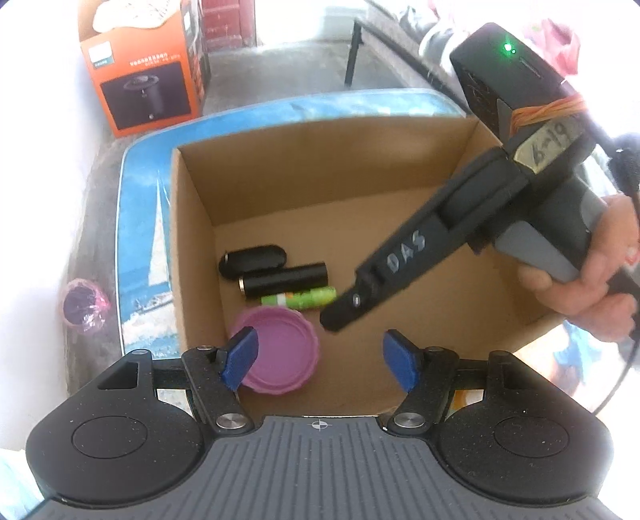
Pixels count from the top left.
Operator: Report the point-to-point distance between point <92, 174> and point <224, 260>. Answer in m. Just the number.
Robot: 1.086
Operator: Which object lies further away from the lens, point <211, 208> or point <92, 174>?
Robot: point <92, 174>
Operator: What distance separates point <224, 260> from the camera? Answer in m. Just the number.
Robot: 0.259
